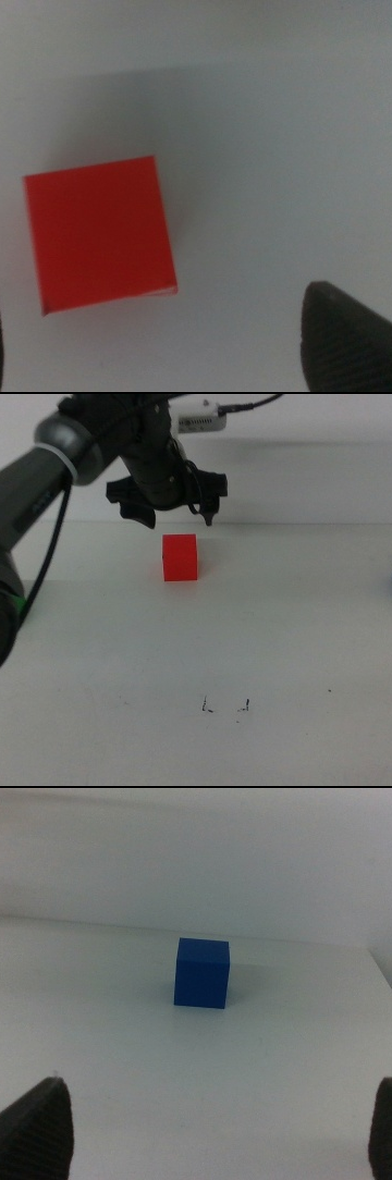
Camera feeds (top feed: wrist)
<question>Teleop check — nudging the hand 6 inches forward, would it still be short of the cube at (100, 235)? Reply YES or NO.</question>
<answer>NO</answer>
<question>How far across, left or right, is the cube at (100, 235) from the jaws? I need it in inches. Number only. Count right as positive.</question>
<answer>-0.7</answer>
